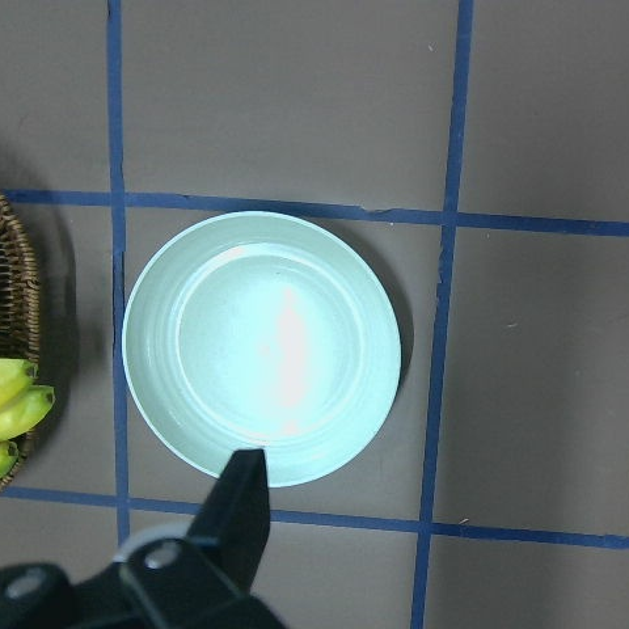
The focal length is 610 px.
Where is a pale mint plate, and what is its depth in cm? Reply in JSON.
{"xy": [260, 333], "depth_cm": 44.4}
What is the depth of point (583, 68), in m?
0.41
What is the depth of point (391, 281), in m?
0.44
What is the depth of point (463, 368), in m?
0.45
